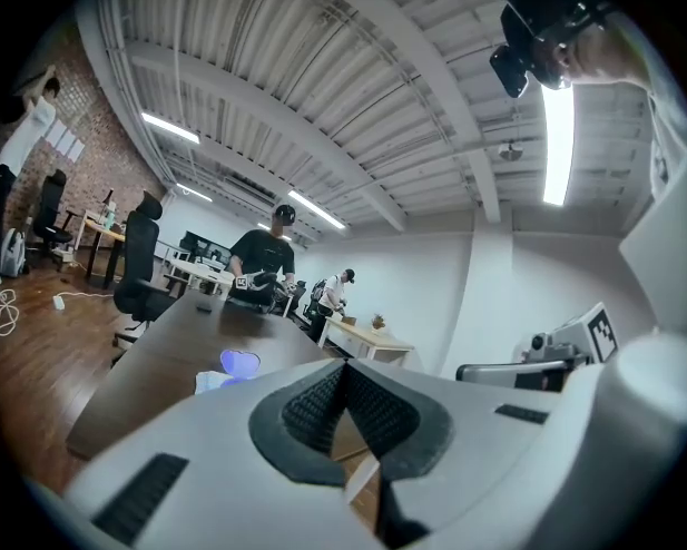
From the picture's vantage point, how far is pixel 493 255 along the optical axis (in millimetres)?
1716

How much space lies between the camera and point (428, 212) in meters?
2.79

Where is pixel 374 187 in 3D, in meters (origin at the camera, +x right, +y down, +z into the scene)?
(0.501, -1.405, 2.496)

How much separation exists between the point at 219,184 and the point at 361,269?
13.574 feet

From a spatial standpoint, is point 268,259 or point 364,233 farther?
point 364,233

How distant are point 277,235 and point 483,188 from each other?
2.18 meters

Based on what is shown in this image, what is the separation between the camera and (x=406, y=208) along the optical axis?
115.41 inches

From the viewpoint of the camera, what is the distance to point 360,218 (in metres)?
3.92

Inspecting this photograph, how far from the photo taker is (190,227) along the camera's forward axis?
4.19 meters

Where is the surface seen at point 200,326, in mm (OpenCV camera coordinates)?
(-591, 216, 559)

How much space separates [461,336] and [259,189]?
202.92 inches

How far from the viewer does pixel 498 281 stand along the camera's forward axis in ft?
5.28

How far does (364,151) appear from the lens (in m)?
2.01

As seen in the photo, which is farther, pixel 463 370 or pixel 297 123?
pixel 297 123

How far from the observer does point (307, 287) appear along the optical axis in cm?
505.0

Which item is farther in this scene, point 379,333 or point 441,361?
point 379,333

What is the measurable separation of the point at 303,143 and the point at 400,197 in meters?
1.79

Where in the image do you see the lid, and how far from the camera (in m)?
(241, 364), 0.383 m
